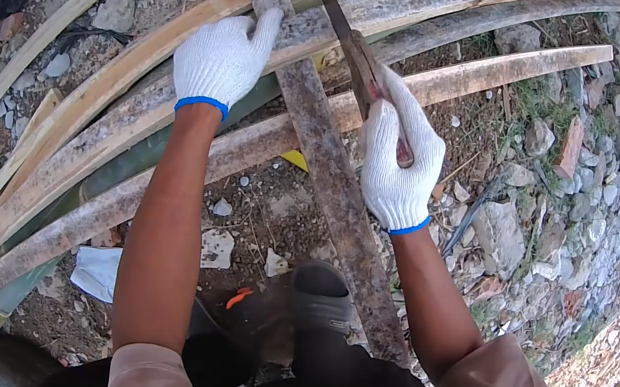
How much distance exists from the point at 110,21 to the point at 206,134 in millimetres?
386

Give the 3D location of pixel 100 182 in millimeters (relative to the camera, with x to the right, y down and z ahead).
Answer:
(-303, -16, 370)

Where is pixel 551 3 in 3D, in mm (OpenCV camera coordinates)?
(526, -433, 424)

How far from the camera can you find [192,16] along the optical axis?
36.3 centimetres

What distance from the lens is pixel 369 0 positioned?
312mm

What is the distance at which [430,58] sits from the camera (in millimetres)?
489

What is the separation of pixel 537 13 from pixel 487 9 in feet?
0.466

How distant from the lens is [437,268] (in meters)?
0.303

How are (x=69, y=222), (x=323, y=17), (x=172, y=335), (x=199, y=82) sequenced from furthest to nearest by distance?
(x=69, y=222)
(x=323, y=17)
(x=199, y=82)
(x=172, y=335)

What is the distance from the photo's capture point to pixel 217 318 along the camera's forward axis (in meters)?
0.537

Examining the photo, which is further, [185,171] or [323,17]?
[323,17]

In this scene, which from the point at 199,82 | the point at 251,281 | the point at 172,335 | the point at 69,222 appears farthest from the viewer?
the point at 251,281

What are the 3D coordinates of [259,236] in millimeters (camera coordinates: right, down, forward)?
(-87, 73, 520)

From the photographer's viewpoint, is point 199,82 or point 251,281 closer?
point 199,82

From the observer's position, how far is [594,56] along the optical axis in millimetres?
459

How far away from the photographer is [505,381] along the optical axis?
0.225 m

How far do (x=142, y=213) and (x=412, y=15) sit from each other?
365 millimetres

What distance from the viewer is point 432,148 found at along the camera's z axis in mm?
257

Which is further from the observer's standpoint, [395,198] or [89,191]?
[89,191]

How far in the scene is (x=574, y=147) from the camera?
1.742ft

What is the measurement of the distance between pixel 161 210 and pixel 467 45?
0.577 meters

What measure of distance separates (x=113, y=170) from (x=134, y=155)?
41 millimetres

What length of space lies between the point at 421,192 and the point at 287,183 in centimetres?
25.9
